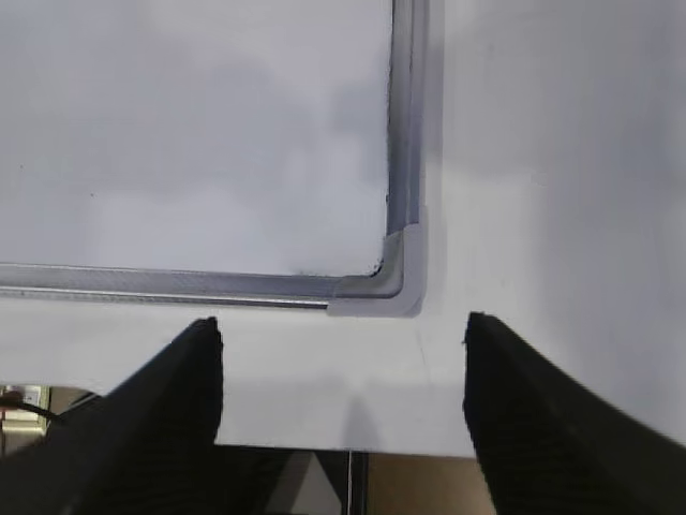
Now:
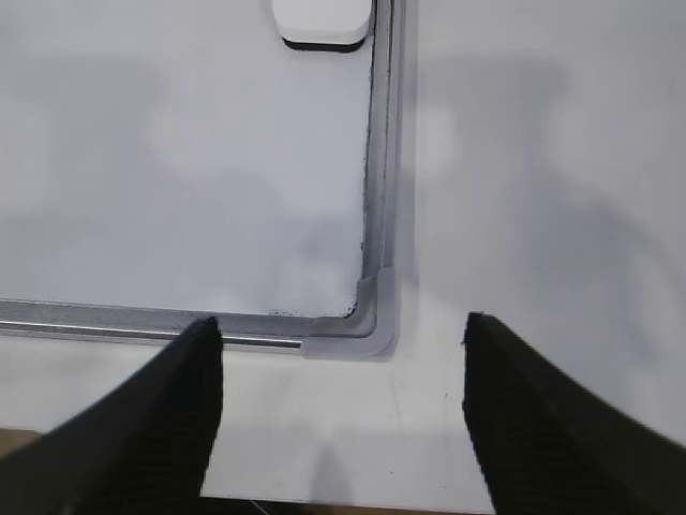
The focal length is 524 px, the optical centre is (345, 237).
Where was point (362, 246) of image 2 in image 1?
[387, 198]
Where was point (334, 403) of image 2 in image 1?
[362, 359]
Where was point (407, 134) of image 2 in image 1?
[434, 64]
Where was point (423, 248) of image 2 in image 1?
[451, 196]
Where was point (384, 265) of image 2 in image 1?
[410, 219]
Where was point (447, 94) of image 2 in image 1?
[479, 13]
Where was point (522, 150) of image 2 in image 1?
[563, 79]
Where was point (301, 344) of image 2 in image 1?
[328, 306]
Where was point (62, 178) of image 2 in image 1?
[64, 130]
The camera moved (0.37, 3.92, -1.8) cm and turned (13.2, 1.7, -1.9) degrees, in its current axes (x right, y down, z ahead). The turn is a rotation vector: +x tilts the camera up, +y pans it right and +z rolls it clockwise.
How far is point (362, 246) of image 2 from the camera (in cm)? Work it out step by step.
Same point in image 1: (387, 198)
Lens distortion: small
With the camera's turn undone = (387, 198) rotated by (-13.2, -1.7, 1.9) degrees = (371, 321)
Disparity in y = 321 - 246 = 75 px
Pixels from centre = 321 - 237 = 84 px
Depth = (focal length * move down - pixels from centre * move ahead) / disparity = (524 * 3.92 - 84 * (-1.8)) / 75 = (2054.08 - (-151.2)) / 75 = 2205.28 / 75 = 29.4 cm
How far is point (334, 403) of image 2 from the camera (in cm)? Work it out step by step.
Same point in image 1: (362, 359)
Lens distortion: small
With the camera's turn undone = (362, 359) rotated by (-13.2, -1.7, 1.9) degrees = (341, 496)
Disparity in y = 496 - 403 = 93 px
Pixels from centre = 496 - 237 = 259 px
Depth = (focal length * move down - pixels from centre * move ahead) / disparity = (524 * 3.92 - 259 * (-1.8)) / 93 = (2054.08 - (-466.2)) / 93 = 2520.28 / 93 = 27.1 cm
